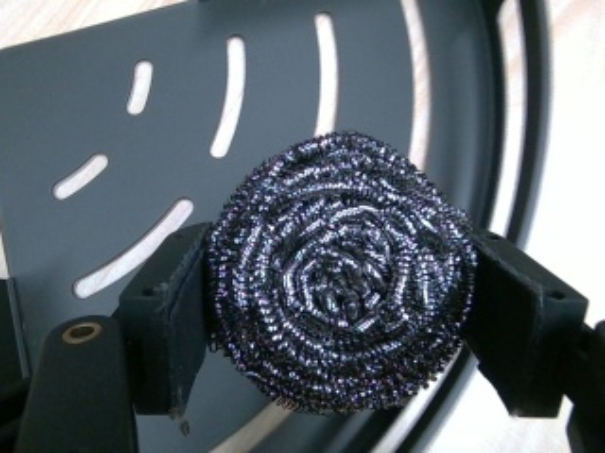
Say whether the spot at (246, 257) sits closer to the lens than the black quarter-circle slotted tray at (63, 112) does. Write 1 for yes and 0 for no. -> 1
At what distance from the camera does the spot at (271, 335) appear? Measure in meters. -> Roughly 0.081 m.
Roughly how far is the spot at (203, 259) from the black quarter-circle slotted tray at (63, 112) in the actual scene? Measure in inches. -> Looks like 5.1 in.
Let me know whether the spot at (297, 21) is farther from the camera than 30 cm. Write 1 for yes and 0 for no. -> 0
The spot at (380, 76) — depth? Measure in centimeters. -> Looks like 18.0 cm.
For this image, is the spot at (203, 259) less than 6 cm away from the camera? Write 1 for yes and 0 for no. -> 0
